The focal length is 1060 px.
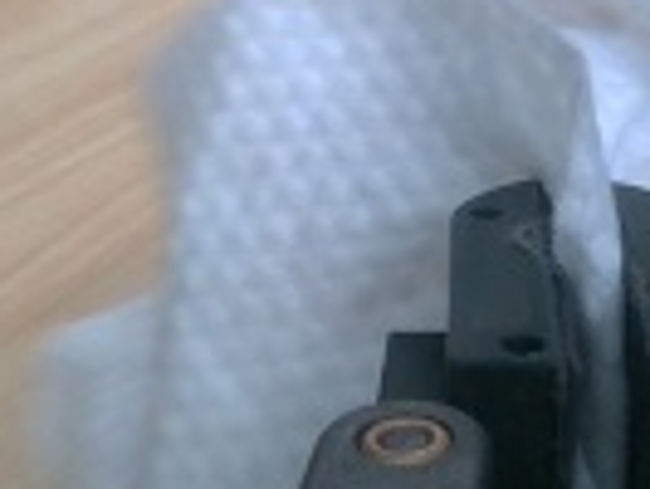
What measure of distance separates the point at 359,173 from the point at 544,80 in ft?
0.073

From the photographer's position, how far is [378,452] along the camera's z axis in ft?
0.230

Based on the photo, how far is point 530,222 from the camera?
9.5 cm

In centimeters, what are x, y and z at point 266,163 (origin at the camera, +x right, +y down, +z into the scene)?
(-0.5, -0.8, 10.7)

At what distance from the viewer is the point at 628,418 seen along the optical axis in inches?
3.23

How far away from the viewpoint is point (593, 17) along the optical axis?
0.119m

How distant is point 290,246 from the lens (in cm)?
10.7

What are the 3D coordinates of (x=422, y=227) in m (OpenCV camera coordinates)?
(0.010, -0.002, 0.108)

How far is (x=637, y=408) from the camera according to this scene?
0.078 m

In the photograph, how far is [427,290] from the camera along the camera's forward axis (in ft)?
0.352

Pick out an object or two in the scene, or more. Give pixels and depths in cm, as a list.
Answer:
- white wet wipe (412, 114): 10.7 cm

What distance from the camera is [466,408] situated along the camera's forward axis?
0.077 metres

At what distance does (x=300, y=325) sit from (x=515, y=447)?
0.036 m

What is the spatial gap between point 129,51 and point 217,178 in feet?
0.460
